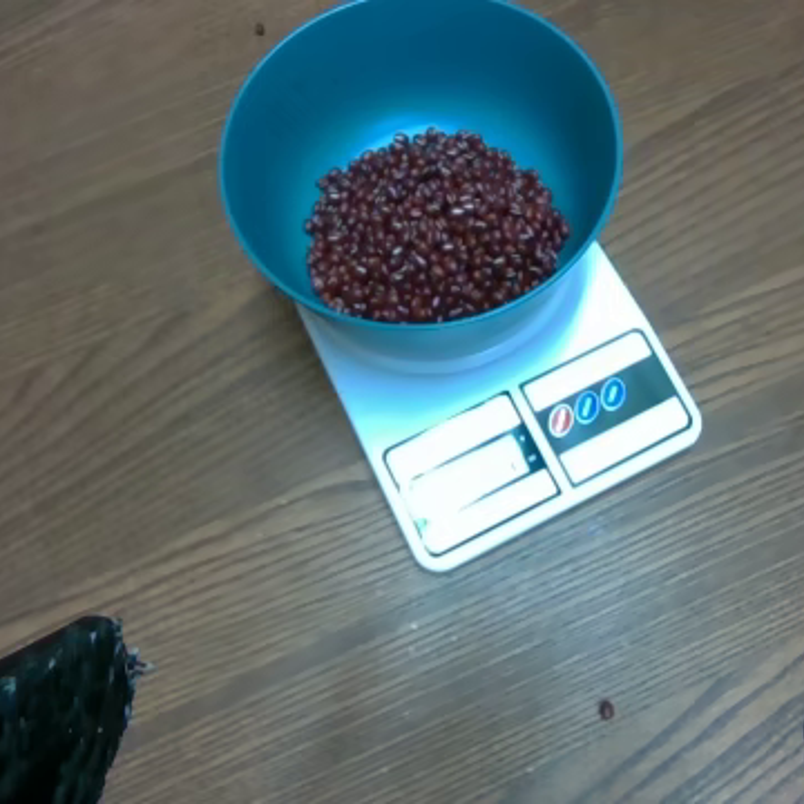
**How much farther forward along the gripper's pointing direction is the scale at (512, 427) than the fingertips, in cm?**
23.7 centimeters

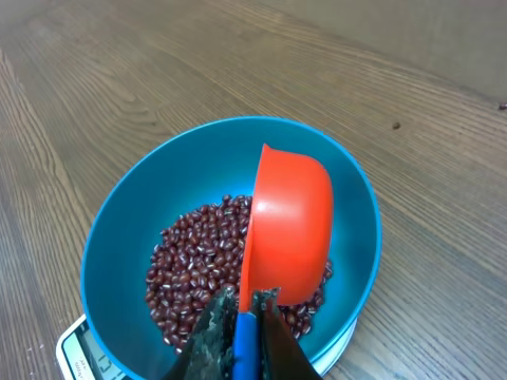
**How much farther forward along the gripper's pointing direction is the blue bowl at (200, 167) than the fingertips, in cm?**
16.8 centimeters

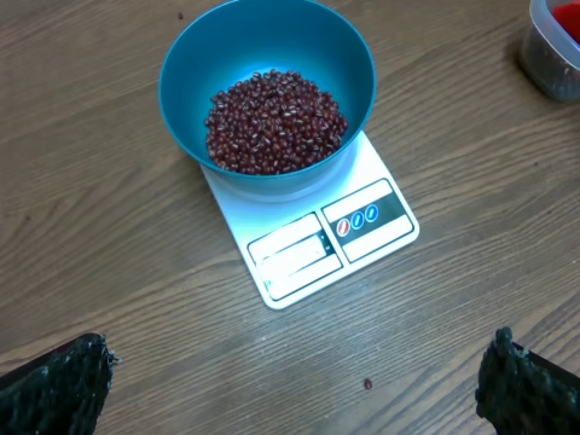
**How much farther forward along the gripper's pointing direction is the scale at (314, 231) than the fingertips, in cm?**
23.7 centimeters

